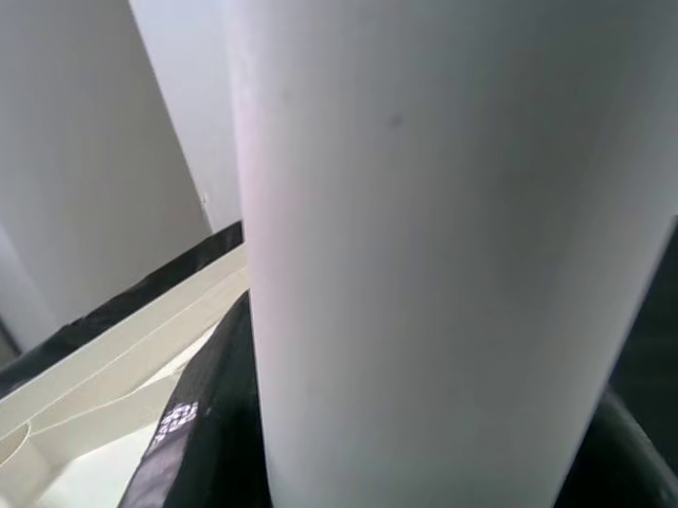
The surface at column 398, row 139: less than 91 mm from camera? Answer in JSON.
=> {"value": true}
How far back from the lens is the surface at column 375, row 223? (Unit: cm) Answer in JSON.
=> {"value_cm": 4.7}
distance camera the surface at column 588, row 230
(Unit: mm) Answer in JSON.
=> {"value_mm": 46}
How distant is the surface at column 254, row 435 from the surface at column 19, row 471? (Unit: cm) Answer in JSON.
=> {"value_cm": 25.2}
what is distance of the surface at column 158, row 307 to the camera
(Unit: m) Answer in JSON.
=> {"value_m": 0.384}
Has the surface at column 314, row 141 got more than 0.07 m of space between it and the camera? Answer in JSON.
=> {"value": false}
